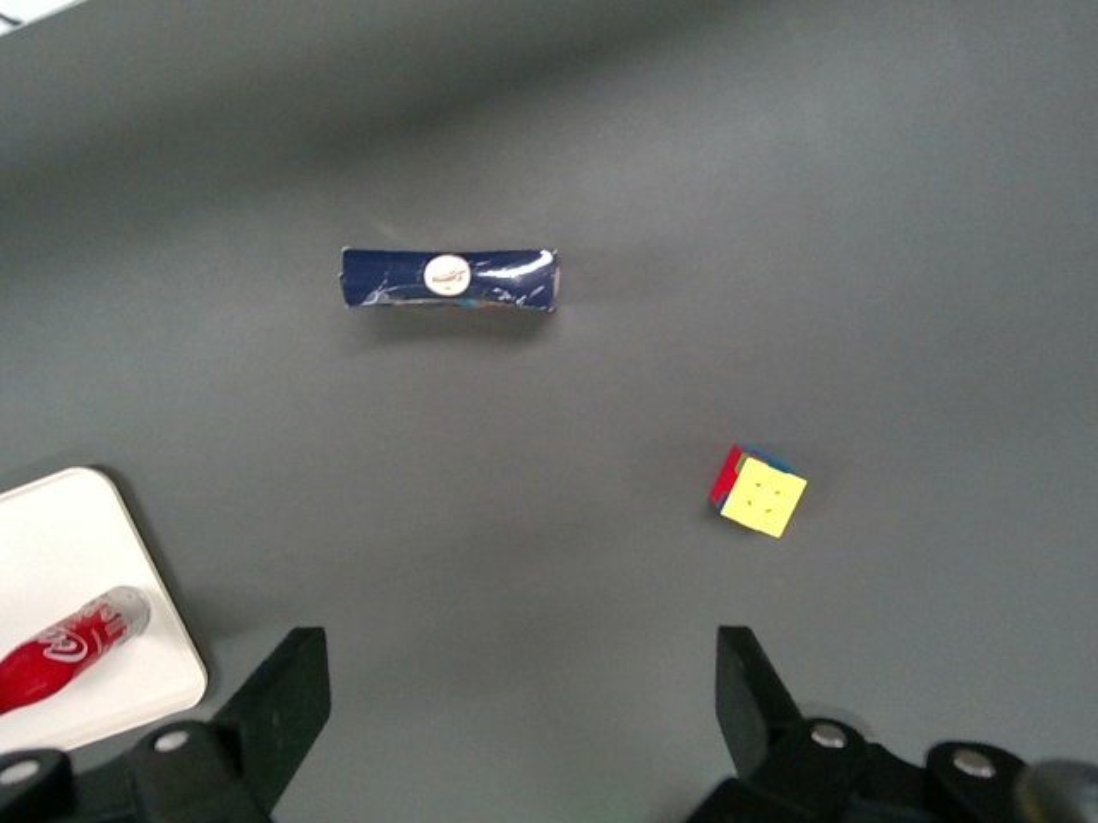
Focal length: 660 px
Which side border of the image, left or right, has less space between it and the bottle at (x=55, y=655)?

Left

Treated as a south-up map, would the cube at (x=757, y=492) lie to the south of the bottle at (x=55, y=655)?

Yes

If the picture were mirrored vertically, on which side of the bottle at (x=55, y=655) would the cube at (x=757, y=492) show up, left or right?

Right

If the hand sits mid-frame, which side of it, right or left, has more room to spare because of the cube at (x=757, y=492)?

Left

